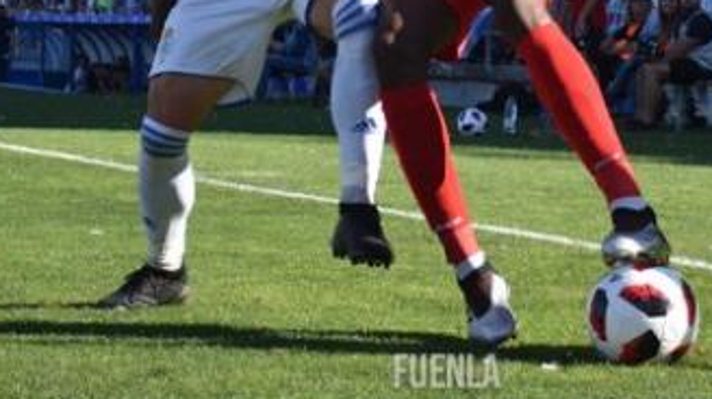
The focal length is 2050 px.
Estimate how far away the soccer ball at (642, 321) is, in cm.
508.6
